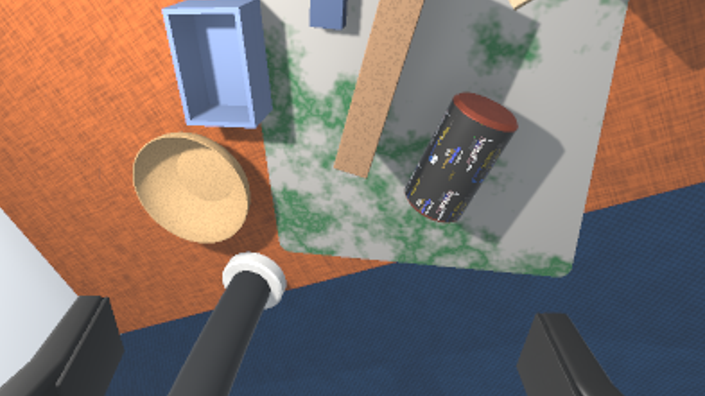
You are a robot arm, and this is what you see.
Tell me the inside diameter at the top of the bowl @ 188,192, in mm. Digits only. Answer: 149
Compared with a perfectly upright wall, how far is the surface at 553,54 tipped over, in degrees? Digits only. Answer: 90
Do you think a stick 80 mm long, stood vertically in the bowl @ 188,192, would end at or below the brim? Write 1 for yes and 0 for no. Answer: 0
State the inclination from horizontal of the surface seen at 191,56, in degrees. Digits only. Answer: 89
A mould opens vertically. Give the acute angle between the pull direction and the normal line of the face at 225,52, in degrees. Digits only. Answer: 0
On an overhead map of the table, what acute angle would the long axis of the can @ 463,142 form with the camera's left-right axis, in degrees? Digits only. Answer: 69
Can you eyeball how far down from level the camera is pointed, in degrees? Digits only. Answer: 56
